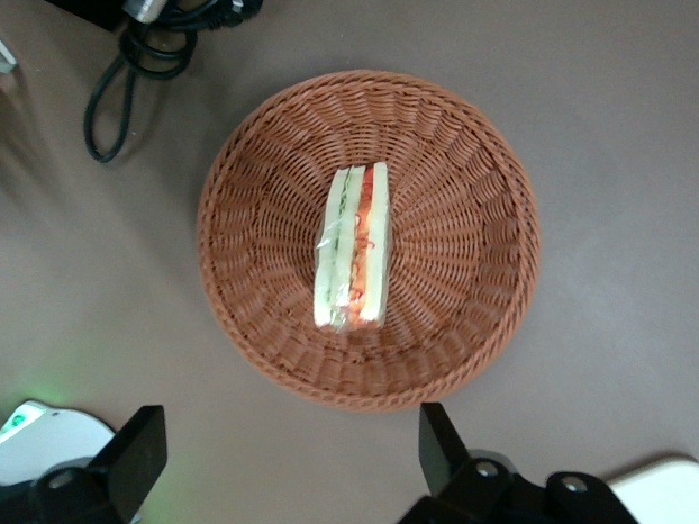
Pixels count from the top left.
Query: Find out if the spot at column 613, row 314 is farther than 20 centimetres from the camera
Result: yep
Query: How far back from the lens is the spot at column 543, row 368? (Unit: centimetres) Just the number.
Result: 42.3
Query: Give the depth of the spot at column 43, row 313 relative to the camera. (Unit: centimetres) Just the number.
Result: 49.6
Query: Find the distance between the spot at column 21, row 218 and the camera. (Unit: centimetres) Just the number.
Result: 47.7
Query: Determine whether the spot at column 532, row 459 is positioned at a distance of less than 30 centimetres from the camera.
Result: nope
